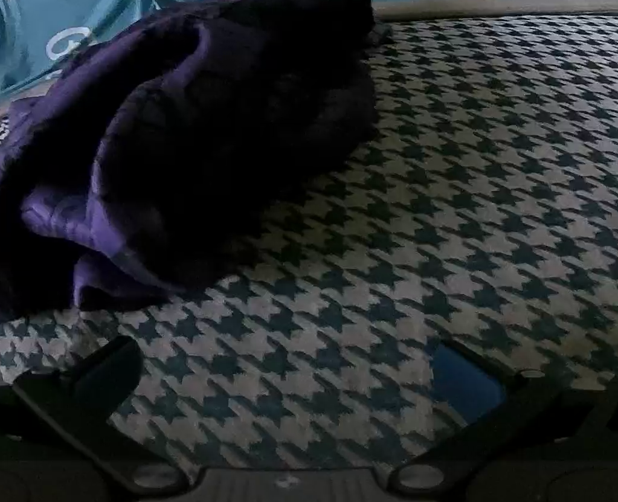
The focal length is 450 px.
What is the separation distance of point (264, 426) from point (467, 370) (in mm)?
99

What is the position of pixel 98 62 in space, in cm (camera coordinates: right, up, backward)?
(-9.9, 8.9, -18.3)

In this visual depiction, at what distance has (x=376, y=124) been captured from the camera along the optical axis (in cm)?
29.3

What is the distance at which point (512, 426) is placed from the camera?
0.069m

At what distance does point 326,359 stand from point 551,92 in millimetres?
255

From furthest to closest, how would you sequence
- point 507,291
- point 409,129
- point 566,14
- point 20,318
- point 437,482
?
point 566,14 > point 409,129 > point 20,318 > point 507,291 > point 437,482

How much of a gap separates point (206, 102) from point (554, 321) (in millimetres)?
184

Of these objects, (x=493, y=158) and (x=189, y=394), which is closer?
(x=189, y=394)

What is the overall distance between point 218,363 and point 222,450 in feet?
0.142

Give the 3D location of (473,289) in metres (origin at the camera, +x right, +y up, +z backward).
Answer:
(0.077, -0.018, -0.201)

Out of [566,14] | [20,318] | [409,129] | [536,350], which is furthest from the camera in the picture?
[566,14]

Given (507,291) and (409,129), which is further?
(409,129)

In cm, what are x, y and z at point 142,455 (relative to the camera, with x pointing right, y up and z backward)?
(-2.5, -3.2, -6.1)

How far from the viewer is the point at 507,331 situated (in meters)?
0.182

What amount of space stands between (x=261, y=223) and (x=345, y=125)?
0.080 m

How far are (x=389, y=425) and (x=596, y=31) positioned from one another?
410 mm

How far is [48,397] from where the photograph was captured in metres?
0.075

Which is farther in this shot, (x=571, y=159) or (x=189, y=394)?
(x=571, y=159)

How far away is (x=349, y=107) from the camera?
0.276 metres

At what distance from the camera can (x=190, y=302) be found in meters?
0.229

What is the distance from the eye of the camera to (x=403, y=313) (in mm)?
200

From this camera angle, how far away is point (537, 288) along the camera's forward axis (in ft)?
0.633

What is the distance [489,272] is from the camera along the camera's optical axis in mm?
205
